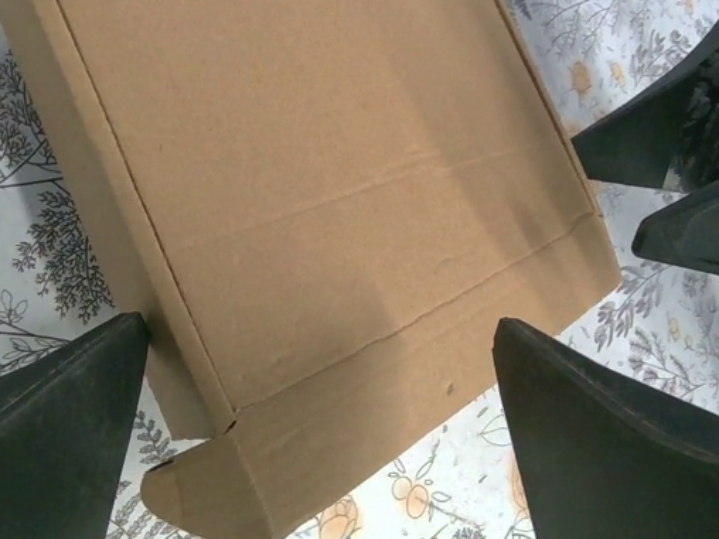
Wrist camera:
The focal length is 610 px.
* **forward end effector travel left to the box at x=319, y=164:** 51 millimetres
